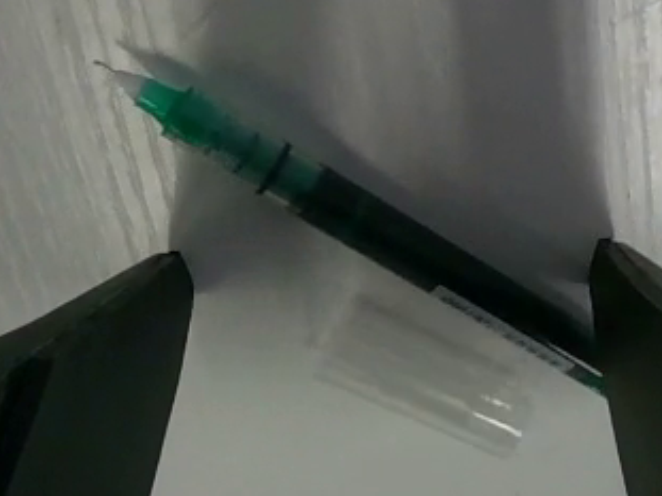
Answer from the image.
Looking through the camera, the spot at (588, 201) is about 14 centimetres away.
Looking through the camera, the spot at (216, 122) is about 14 centimetres away.
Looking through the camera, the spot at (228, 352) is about 17 centimetres away.
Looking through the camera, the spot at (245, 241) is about 15 centimetres away.
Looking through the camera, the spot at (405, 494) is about 18 centimetres away.
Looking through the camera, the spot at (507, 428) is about 17 centimetres away.
